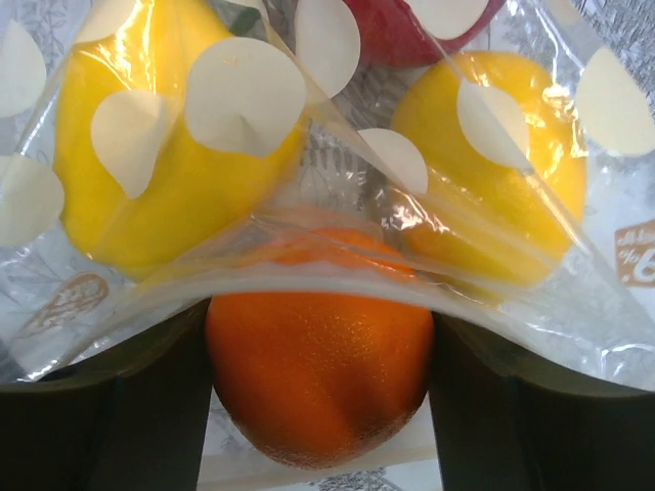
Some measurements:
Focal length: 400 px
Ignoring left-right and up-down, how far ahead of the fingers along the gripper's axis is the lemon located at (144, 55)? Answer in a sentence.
Ignoring sideways offset, the lemon located at (144, 55) is ahead of the fingertips along the gripper's axis by 23 millimeters.
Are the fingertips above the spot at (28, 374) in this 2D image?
Yes.
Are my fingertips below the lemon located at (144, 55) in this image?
Yes.
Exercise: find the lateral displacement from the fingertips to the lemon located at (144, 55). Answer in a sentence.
The TCP must translate sideways to align with the lemon located at (144, 55), by 46 millimeters left.
